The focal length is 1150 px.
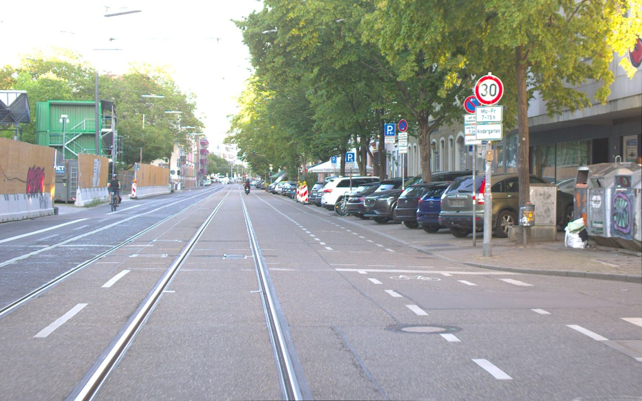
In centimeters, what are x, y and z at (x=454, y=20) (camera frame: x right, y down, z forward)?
(283, -365, 2384)

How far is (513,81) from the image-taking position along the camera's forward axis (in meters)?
26.2

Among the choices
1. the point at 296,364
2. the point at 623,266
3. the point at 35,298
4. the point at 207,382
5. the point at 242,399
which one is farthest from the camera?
the point at 623,266

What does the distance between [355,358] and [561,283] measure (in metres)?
8.46

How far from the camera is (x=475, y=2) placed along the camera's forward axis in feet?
84.8

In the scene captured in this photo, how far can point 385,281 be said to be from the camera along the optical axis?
56.1ft

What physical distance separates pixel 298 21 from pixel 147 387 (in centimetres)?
2857

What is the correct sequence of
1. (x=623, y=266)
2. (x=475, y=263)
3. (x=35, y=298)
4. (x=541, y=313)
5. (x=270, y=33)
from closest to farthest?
(x=541, y=313)
(x=35, y=298)
(x=623, y=266)
(x=475, y=263)
(x=270, y=33)

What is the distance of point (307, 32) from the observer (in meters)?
35.1

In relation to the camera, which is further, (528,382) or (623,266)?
(623,266)

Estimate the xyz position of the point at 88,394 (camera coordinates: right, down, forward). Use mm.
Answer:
(-1624, 1388, 8072)

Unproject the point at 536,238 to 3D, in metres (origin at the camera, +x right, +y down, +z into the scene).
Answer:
(4.73, 0.90, 24.86)

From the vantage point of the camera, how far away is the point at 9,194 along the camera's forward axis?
40.5m

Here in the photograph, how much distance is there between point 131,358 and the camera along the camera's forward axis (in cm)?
971

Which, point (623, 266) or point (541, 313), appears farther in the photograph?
point (623, 266)

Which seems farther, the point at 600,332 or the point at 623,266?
the point at 623,266

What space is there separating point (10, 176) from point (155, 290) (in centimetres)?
2671

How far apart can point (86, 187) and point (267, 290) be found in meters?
55.3

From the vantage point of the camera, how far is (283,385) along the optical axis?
8.40 metres

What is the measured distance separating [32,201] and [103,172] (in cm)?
2605

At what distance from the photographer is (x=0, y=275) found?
699 inches

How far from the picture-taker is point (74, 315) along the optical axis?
12660 mm

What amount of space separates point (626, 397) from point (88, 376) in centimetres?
400
